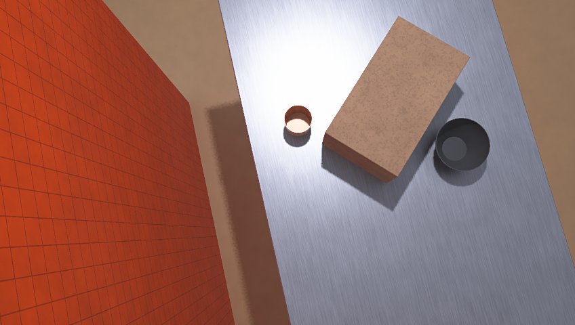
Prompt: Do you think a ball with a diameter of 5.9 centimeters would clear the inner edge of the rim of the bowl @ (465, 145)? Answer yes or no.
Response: Yes.

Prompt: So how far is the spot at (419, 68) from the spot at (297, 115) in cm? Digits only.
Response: 23.8

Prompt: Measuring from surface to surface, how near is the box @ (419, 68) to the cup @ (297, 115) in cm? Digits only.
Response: 3.2

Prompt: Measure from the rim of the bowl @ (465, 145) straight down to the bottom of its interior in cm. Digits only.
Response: 4.7

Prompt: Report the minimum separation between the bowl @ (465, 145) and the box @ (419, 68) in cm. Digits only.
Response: 2.6

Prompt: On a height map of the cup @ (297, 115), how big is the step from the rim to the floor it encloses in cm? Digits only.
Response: 4.5

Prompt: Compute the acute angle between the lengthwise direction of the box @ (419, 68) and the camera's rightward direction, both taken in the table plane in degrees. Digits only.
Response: 58

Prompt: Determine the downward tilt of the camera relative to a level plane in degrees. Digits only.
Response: 82

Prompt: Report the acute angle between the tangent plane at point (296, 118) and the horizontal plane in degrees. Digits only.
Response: 0

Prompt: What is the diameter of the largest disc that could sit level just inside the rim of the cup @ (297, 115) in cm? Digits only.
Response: 4.9

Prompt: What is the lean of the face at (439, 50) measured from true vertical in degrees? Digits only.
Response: 90

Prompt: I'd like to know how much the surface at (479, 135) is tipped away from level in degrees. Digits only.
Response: 65

